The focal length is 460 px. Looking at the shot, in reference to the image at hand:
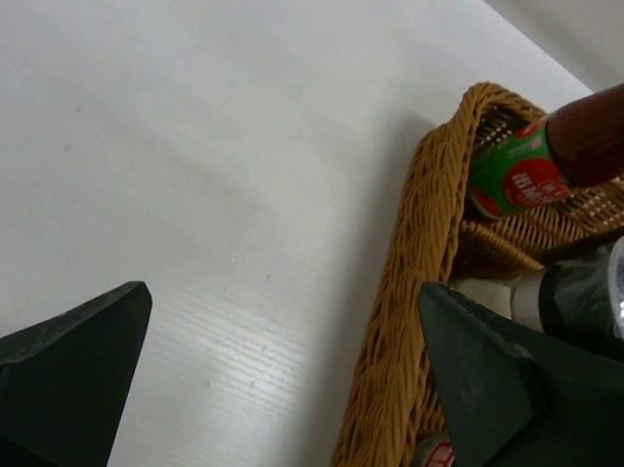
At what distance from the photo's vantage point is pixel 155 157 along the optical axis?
0.260 meters

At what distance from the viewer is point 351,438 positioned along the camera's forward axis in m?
0.250

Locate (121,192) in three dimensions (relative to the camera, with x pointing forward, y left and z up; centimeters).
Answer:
(24.6, 10.3, 2.2)

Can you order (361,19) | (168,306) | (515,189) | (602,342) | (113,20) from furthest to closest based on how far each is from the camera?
(361,19)
(515,189)
(113,20)
(168,306)
(602,342)

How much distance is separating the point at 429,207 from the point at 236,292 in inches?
5.09

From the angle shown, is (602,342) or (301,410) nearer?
(602,342)

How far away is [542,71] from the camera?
0.478 meters

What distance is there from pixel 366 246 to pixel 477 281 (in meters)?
0.073

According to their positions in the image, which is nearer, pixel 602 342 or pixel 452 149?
pixel 602 342

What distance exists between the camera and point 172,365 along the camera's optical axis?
230 mm

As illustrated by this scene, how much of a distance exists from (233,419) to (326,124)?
7.91 inches

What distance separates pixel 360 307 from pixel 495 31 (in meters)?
0.335

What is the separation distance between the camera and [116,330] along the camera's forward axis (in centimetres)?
12.4

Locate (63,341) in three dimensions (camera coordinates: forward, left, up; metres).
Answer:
(0.096, 0.053, -0.023)

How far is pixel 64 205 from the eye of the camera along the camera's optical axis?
23.0 cm

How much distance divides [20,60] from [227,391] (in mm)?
209

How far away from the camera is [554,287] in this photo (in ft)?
0.695

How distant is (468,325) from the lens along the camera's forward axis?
0.107 meters

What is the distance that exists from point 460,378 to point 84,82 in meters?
0.248

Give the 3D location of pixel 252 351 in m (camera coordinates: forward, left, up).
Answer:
(0.251, 0.033, -0.065)

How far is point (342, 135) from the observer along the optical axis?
1.080 ft

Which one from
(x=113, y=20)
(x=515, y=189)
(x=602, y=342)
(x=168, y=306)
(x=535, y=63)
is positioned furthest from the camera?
(x=535, y=63)

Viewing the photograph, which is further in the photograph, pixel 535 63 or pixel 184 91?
pixel 535 63
